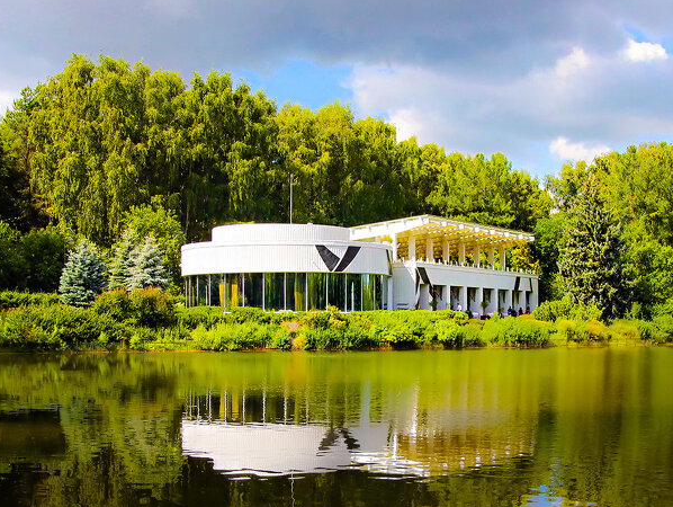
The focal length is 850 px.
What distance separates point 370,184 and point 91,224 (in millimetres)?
25467

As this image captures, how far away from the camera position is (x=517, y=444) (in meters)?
12.2

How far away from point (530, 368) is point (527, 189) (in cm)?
5036

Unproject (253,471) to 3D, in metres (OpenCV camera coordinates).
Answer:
(-1.03, 2.73, 10.62)

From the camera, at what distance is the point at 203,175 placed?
65335 mm

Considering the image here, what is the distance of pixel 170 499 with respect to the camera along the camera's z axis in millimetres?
9128

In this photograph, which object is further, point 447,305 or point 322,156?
point 322,156

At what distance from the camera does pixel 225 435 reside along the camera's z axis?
1374cm

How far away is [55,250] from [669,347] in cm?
3479

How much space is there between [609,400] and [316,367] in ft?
40.0

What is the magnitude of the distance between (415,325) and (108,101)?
30.8 m

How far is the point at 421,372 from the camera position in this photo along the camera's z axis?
26.0m

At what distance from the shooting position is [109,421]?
15.3m

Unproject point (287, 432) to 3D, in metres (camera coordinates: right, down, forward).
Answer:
(-0.80, 2.95, 13.97)

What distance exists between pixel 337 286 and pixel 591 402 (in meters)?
30.6

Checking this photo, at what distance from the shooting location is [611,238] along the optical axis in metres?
53.4

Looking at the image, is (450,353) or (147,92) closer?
(450,353)

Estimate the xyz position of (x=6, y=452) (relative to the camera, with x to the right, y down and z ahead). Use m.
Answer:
(-4.63, 2.82, 12.32)

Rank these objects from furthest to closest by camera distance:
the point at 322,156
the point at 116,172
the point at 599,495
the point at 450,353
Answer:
the point at 322,156 → the point at 116,172 → the point at 450,353 → the point at 599,495

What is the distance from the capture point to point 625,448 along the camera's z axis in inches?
461

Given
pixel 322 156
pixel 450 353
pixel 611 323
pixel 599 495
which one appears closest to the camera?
pixel 599 495

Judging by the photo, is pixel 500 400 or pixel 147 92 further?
pixel 147 92

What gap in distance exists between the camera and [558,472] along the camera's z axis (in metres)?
10.2
